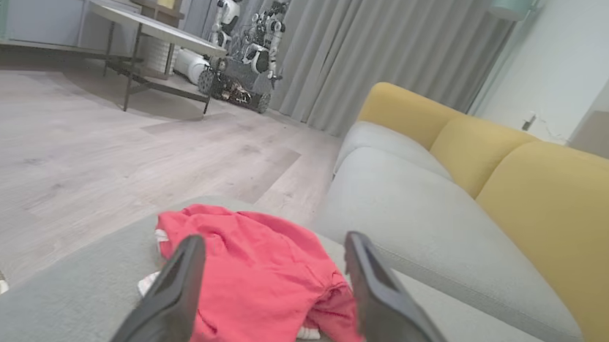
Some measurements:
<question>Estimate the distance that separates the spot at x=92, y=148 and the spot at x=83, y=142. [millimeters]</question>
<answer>56 millimeters</answer>
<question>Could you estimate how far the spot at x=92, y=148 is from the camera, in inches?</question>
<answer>52.0 inches</answer>
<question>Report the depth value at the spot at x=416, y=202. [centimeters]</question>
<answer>96.9 centimeters</answer>
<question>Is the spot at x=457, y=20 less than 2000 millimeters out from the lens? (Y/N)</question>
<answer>N</answer>
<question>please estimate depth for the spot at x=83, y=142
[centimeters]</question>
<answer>133.7 centimeters</answer>
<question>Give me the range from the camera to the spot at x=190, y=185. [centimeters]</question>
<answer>137.5 centimeters</answer>
